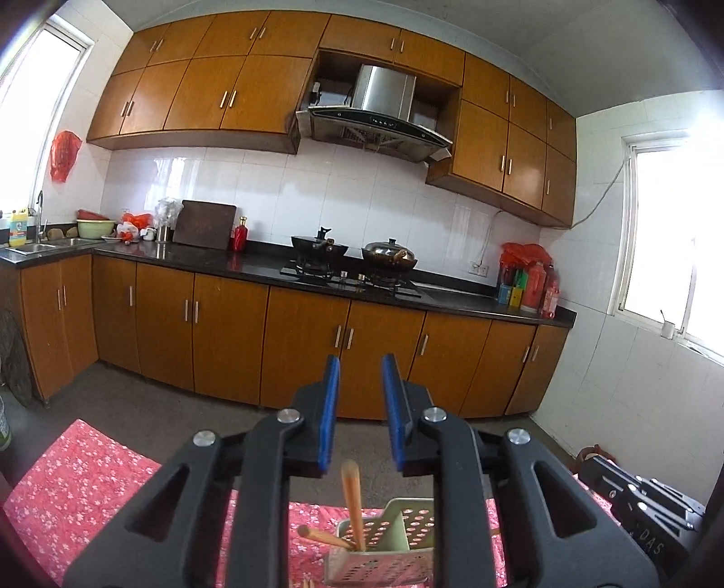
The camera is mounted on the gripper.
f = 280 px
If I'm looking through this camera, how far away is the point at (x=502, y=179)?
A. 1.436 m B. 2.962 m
A
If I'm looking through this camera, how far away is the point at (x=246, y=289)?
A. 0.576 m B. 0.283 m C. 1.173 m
C
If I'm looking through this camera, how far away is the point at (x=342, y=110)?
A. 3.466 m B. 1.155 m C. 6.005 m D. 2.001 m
B
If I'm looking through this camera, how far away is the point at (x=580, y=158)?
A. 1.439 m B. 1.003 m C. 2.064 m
A
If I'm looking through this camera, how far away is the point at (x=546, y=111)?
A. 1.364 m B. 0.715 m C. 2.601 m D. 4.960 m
A
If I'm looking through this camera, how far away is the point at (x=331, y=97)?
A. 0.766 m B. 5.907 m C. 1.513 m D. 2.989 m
C
